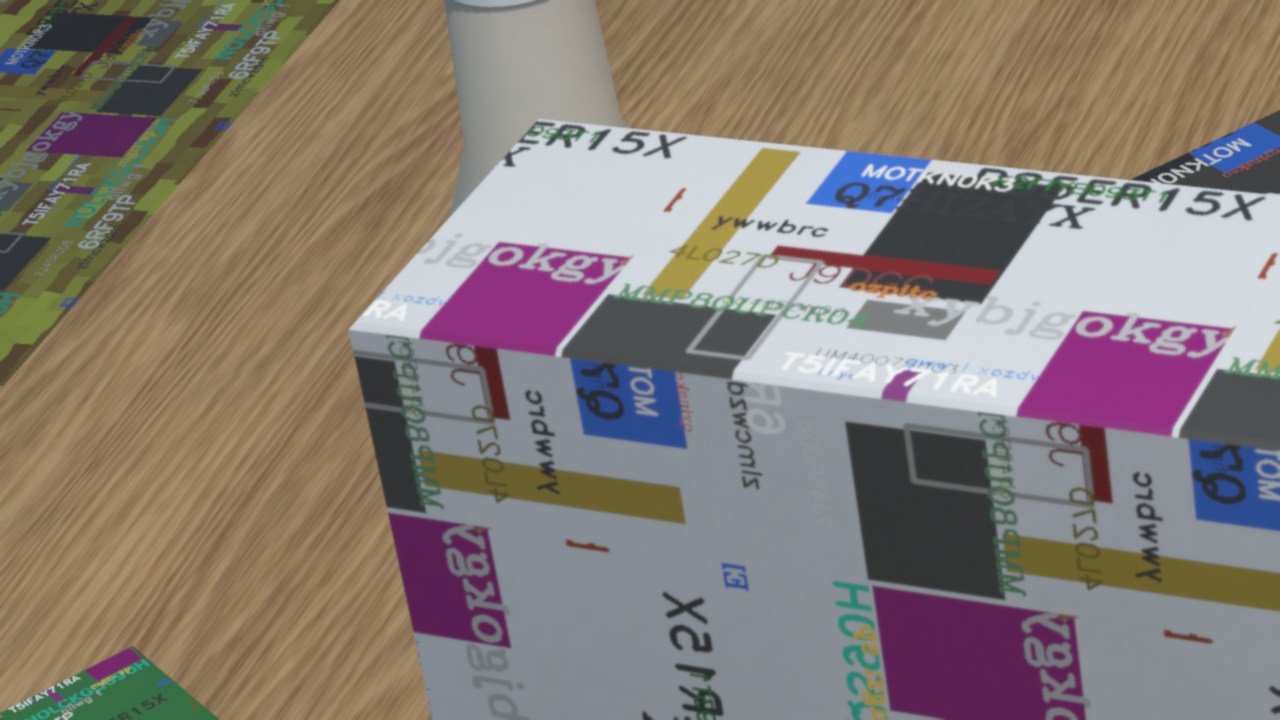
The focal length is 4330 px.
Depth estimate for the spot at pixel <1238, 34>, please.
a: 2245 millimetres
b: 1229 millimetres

b: 1229 millimetres

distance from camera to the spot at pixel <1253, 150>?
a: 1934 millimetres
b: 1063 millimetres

b: 1063 millimetres

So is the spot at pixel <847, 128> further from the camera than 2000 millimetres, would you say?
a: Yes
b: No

b: No

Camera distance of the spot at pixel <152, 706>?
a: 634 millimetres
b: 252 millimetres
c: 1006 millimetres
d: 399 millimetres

c: 1006 millimetres

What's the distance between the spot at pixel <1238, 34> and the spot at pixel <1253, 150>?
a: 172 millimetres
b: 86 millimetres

a: 172 millimetres

